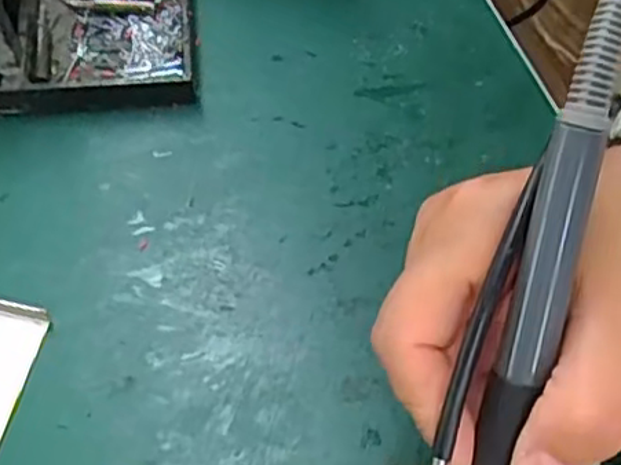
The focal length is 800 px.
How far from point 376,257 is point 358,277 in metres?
0.011

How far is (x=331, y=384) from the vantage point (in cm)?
30.1

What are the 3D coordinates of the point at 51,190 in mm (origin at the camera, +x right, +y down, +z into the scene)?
(-108, -18, 339)

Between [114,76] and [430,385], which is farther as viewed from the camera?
[114,76]

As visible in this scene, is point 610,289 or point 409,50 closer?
point 610,289

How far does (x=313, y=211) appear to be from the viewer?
33.5 centimetres

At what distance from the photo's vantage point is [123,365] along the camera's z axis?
30.3 cm

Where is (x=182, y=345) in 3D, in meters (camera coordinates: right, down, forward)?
(-0.048, 0.043, 0.307)

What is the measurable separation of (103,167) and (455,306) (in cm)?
19.4

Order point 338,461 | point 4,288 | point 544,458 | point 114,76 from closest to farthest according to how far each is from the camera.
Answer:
point 544,458 → point 338,461 → point 4,288 → point 114,76

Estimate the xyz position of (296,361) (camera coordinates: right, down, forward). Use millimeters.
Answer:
(-5, 49, 306)

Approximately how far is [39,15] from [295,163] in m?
0.139

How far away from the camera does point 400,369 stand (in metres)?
0.203

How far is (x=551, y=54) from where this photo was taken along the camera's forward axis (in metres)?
0.796

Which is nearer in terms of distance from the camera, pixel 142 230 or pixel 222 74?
pixel 142 230

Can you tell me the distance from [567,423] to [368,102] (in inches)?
8.09

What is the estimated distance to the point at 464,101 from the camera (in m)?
0.361

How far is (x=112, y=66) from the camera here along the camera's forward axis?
1.188ft

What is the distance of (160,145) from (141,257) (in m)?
0.055

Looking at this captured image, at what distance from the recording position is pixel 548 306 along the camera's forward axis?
0.198m

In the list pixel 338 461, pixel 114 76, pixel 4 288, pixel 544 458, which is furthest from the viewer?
pixel 114 76

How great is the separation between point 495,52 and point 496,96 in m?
0.027

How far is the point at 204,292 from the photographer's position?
1.043 feet
